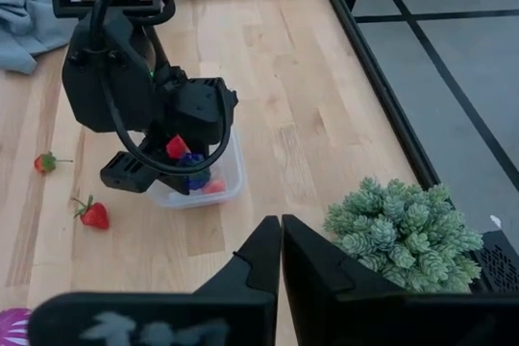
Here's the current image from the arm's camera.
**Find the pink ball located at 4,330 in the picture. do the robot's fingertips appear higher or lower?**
Higher

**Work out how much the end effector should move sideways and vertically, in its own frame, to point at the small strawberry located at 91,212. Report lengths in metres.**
0.205 m to the left and 0.124 m down

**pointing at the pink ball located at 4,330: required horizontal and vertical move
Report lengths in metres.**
0.252 m to the left and 0.195 m down

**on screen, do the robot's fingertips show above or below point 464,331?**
Above

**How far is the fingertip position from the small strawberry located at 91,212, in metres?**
Roughly 0.344 m

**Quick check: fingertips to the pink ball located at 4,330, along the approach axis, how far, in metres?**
Roughly 0.135 m

